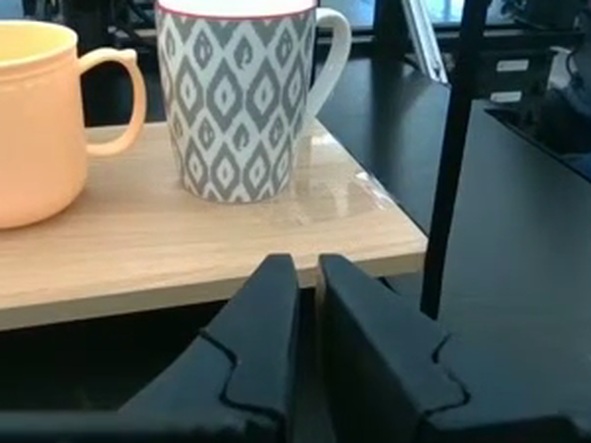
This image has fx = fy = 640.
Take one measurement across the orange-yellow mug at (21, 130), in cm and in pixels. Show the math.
Physical span: about 11.1 cm
Opposite edges: (12, 20), (29, 224)
Span in the image = sqrt((29 - 12)^2 + (224 - 20)^2) = 205 px
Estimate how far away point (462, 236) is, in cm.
41.6
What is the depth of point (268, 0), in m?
0.334
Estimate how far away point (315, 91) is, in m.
0.365
